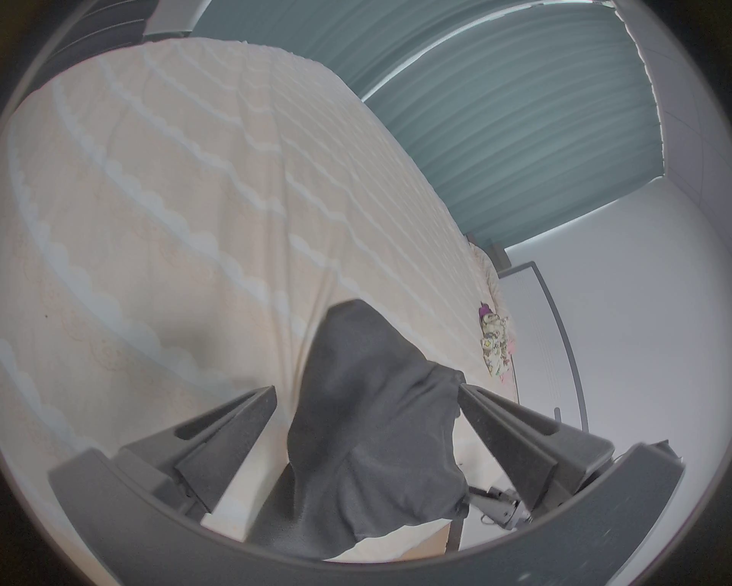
Prompt: What's the range from the camera to pixel column 255, row 412? (in millimetres) Answer in JSON.
Response: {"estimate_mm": 70}

Prompt: From the camera, how far is pixel column 279, row 337? (in millimetres) Answer in JSON.
Response: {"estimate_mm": 140}

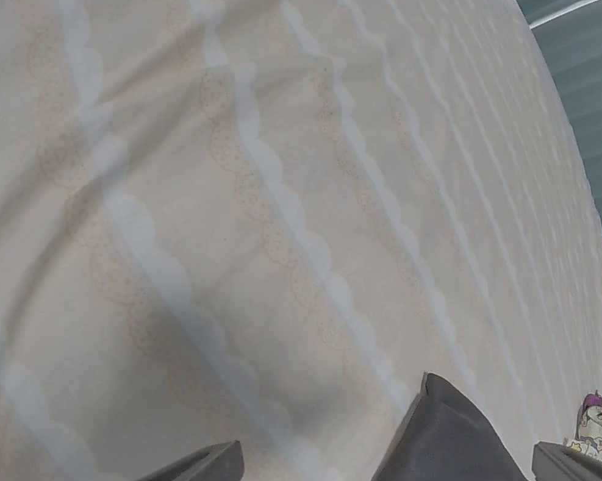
Prompt: What's the range from the camera to pixel column 124, row 343? (in millimetres) Answer in JSON.
Response: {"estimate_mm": 123}

Prompt: From the camera, how far is pixel column 322, row 421? (in millimetres) Answer in JSON.
Response: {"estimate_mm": 159}

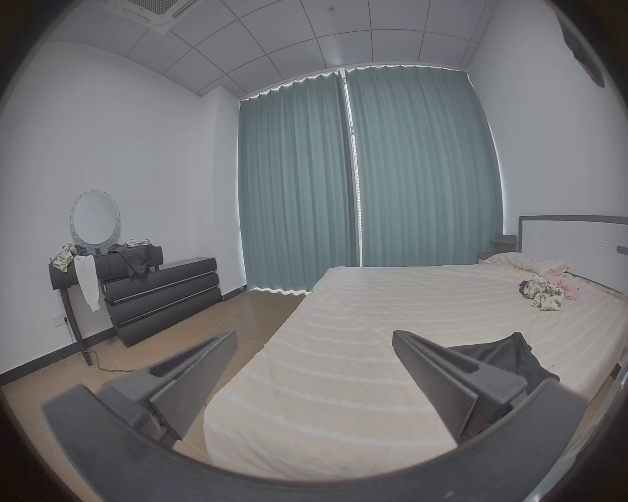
Prompt: What's the range from the camera to pixel column 282, row 296? (in millimetres) Answer in JSON.
Response: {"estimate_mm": 2080}

Prompt: From the camera, how far is pixel column 461, row 225? (in millimetres) Answer in JSON.
Response: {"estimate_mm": 1492}

